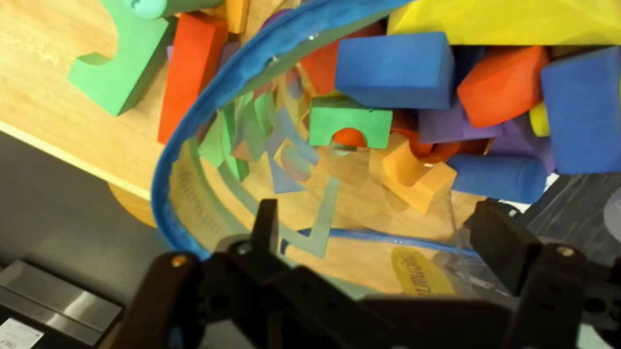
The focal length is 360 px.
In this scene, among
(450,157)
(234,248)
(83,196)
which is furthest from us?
(83,196)

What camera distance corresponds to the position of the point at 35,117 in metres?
0.522

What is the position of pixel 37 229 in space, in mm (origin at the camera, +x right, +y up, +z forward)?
(-1684, -329, 2190)

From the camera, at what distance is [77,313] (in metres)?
2.194

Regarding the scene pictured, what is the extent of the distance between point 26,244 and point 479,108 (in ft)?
9.320

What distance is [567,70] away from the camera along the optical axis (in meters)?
0.229

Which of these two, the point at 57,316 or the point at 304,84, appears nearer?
the point at 304,84

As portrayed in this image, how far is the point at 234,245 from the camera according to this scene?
0.114m

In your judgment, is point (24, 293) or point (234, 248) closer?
point (234, 248)

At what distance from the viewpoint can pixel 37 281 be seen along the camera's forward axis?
88.29 inches

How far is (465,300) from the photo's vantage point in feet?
0.311

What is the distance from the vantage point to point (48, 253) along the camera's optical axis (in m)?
2.281

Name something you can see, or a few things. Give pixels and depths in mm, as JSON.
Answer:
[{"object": "green arched block", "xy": [351, 118], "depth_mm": 343}, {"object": "matte blue rectangular block", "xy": [394, 70], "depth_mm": 249}, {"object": "orange-red block", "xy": [504, 87], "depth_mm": 246}]

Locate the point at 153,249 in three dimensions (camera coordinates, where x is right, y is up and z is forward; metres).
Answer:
(-0.929, -0.436, 2.086)

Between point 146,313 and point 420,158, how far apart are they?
1.088ft

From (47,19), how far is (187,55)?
0.238 metres

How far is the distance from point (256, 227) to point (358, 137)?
0.248 metres

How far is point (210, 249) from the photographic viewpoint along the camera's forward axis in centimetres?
20.1
